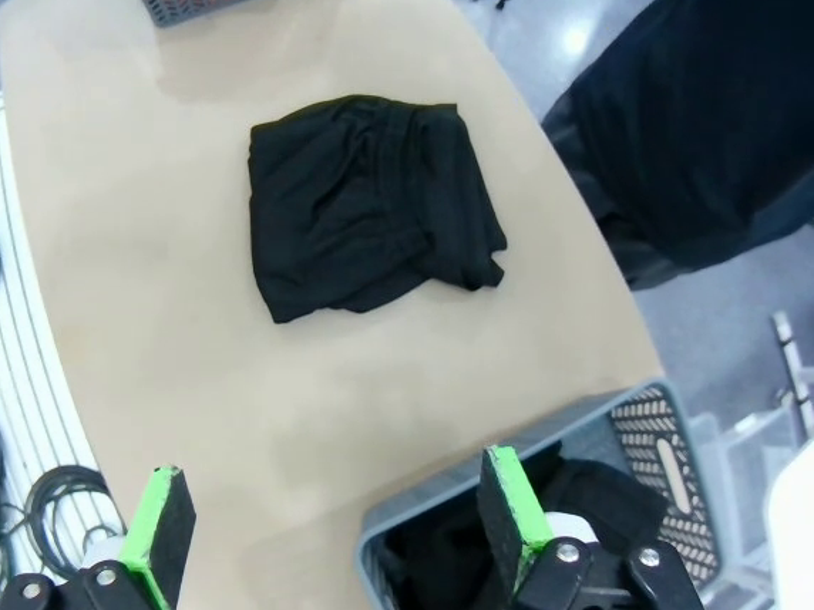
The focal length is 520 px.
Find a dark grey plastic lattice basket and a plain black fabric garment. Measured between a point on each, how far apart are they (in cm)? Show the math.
Dark grey plastic lattice basket: at (170, 4), depth ≈ 51.1 cm
Plain black fabric garment: at (373, 205), depth ≈ 48.3 cm
Offset across the image ≈ 37.1 cm
Depth offset = 51.1 − 48.3 = 2.8 cm
Total distance = √(offset across the image² + depth offset²) = √(37.1² + 2.8²) = 37.2 cm
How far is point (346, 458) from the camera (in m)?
0.492
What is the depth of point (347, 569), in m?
0.478
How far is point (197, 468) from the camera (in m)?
0.485
